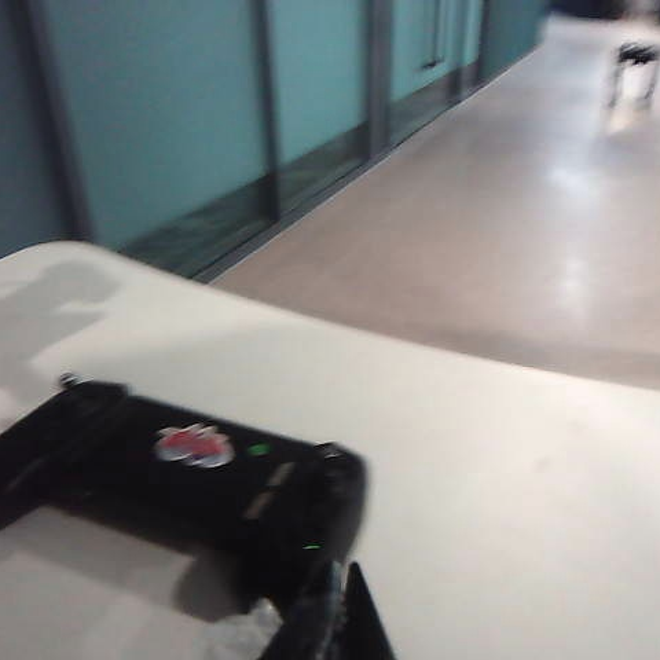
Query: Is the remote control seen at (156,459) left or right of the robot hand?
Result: left
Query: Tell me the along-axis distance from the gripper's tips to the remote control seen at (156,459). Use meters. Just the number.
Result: 0.207
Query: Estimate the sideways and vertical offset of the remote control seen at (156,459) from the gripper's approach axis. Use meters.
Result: left 0.137 and down 0.175
